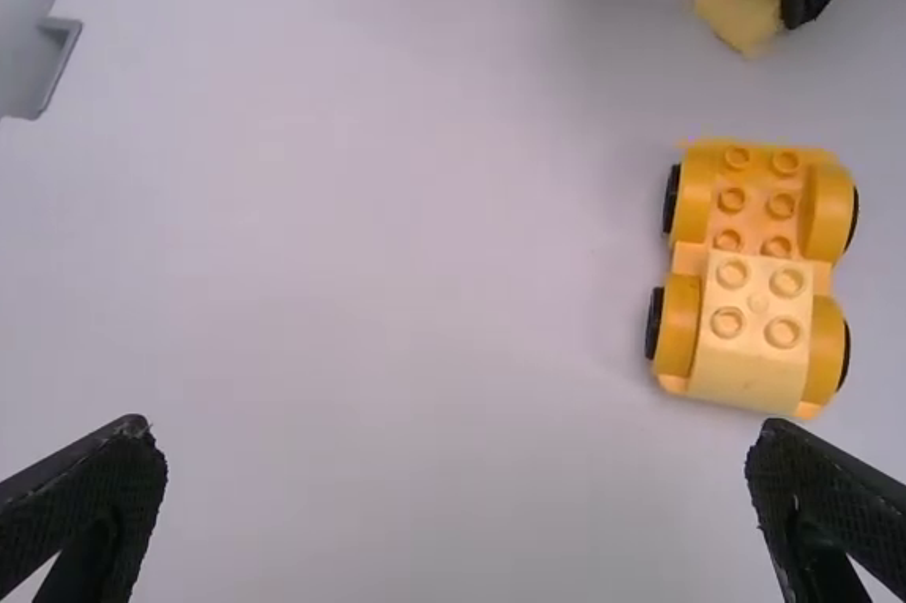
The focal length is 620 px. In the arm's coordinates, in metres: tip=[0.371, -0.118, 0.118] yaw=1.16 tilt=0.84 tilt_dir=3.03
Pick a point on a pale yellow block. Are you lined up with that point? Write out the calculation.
Pale yellow block: pixel (753, 351)
Spot straight below the gripper: (577, 450)
Error right in the picture ≈ 0.061 m
Error up in the picture ≈ 0.029 m
Picture right, in the arm's axes = (cos(yaw), sin(yaw)) = (cos(1.16), sin(1.16)) = (0.399, 0.917)
Picture up, in the arm's axes = (-sin(yaw), cos(yaw)) = (-0.917, 0.399)
Move = error right * picture right + error up * picture up = 0.061 * (0.399, 0.917) + 0.029 * (-0.917, 0.399) = (-0.002, 0.068) m
New position = tip + move = (0.371, -0.118) + (-0.002, 0.068) = (0.369, -0.050) m
Distance to move = sqrt((-0.002)^2 + 0.068^2) = 0.068 m
Lined up (within 0.02 m)? 0.068 >= 0.02, so no
